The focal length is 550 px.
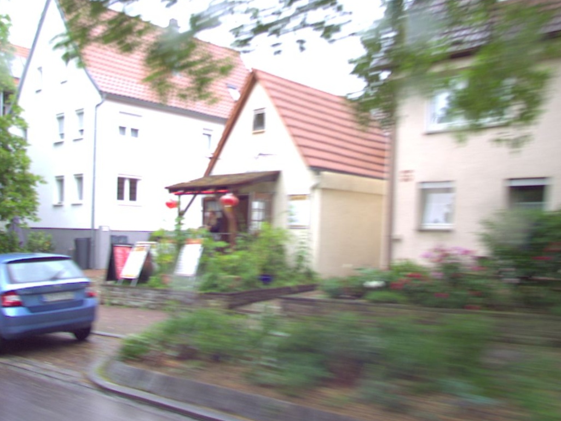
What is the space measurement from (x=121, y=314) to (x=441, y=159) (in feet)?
25.9

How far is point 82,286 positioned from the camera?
27.2 feet

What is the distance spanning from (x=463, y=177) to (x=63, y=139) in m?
17.4

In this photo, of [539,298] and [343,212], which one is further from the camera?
[343,212]

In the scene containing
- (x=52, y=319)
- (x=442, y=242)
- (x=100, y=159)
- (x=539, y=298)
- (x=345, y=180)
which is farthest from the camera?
(x=100, y=159)

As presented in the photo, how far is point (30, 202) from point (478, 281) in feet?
48.2

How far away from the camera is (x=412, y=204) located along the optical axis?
13.0 meters

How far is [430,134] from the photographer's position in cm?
1285

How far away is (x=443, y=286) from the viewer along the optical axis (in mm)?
8695

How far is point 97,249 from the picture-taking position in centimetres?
2038

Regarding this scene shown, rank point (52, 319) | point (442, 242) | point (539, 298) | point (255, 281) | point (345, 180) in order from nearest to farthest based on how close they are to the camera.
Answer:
point (52, 319)
point (539, 298)
point (442, 242)
point (255, 281)
point (345, 180)

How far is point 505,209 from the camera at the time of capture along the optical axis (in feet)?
31.7

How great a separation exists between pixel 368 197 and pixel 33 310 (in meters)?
10.4

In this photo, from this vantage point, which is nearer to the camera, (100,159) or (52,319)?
(52,319)

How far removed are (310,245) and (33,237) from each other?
49.8 ft

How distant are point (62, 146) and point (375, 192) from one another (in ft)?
44.5

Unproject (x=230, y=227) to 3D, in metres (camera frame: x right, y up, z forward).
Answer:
(-1.52, -0.49, 16.20)

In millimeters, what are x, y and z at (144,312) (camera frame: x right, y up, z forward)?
(-3013, -2210, 11821)

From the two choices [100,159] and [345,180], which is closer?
[345,180]

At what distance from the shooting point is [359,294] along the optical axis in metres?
9.98

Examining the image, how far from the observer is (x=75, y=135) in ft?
72.0

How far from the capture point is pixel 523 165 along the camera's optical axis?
38.1 feet

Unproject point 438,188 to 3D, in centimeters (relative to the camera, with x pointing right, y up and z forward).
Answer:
(354, 48, 1272)
